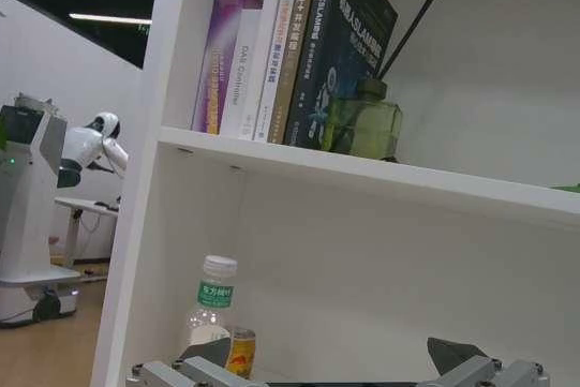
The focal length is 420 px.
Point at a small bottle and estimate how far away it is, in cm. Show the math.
Position in the image: (365, 124)
Edges: (329, 111), (400, 123)
Span in pixels = √((400 - 329)² + (123 - 111)²) = 72 px
Actual span ≈ 9.3 cm
Depth = focal length × actual span / span in pixels = 420 × 9.3 / 72 = 54.3 cm
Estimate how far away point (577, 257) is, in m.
0.573
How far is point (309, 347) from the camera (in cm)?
69.4
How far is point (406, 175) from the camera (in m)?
0.410
